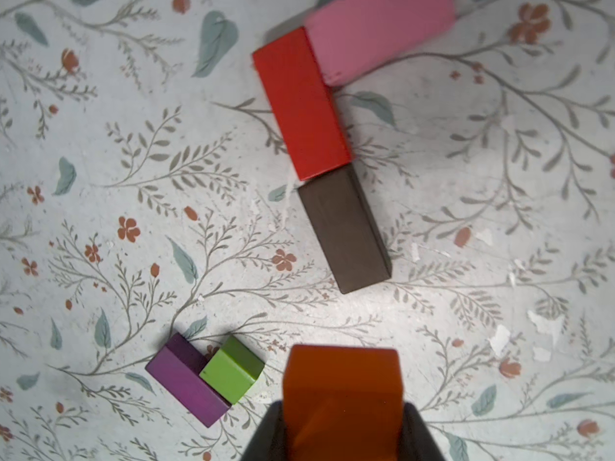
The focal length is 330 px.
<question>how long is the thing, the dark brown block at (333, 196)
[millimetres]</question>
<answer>59 mm</answer>
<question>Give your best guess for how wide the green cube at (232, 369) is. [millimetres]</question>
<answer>30 mm</answer>
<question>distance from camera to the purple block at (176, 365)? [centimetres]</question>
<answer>21.8 cm</answer>
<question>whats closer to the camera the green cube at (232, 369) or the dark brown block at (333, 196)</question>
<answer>The dark brown block</answer>
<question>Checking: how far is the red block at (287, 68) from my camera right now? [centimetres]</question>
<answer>15.3 cm</answer>
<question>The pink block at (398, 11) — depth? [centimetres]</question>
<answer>13.8 cm</answer>
